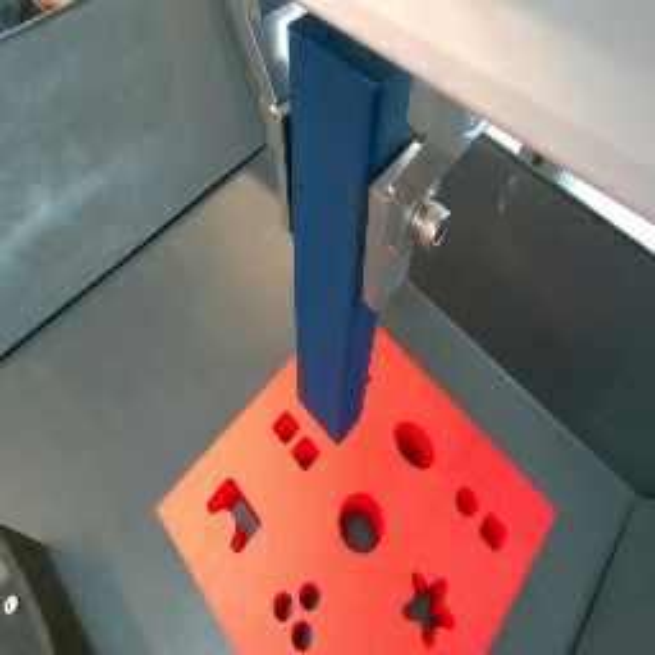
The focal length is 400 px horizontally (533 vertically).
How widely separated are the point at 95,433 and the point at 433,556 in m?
0.330

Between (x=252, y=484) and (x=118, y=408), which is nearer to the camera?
(x=252, y=484)

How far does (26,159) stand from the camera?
0.428 metres

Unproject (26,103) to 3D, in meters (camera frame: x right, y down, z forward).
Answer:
(-0.313, -0.179, 0.422)

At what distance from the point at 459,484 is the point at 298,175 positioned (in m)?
0.267

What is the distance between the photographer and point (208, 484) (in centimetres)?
32.8

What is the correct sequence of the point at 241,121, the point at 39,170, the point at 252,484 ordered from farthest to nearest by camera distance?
the point at 241,121, the point at 39,170, the point at 252,484

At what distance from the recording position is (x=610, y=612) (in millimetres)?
320

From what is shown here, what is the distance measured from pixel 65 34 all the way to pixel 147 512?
1.303 ft

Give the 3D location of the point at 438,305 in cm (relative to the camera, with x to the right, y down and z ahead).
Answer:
(13.7, -1.9, 46.0)

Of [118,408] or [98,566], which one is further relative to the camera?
[118,408]

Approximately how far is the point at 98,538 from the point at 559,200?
45.8 cm

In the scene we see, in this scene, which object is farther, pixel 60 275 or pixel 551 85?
pixel 60 275

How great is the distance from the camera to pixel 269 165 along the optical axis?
56.1cm

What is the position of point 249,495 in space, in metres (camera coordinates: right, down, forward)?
(-0.058, 0.103, 0.325)

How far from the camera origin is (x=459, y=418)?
35.4 centimetres

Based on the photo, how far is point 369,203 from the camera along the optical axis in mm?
119

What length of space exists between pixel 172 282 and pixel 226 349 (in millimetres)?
100

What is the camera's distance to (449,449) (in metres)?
0.342

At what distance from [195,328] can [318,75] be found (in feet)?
1.218

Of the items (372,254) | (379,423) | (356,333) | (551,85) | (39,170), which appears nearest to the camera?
(551,85)

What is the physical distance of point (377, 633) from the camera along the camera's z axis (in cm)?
28.4

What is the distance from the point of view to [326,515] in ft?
1.045
